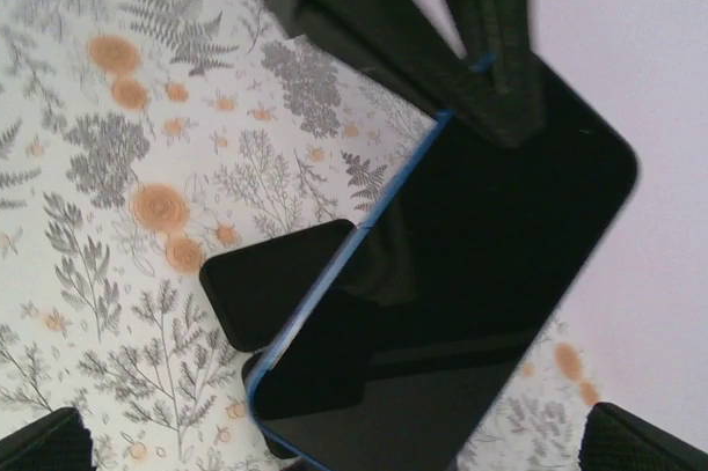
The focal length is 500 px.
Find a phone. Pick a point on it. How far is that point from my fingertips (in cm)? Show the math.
Where the fingertips would meet: at (341, 438), depth ≈ 9.5 cm
Phone: at (395, 352), depth ≈ 15.2 cm
Ahead = object depth - fingertip depth = 15.2 - 9.5 = 5.7 cm
Right of the fingertips ≈ 1.8 cm
Down from the fingertips ≈ -0.6 cm
Straight-line distance = √(ahead² + right² + down²) = √(5.7² + 1.8² + (-0.6)²) = 6.0 cm
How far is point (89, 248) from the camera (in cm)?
34.1
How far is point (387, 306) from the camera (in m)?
0.151
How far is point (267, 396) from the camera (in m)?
0.145
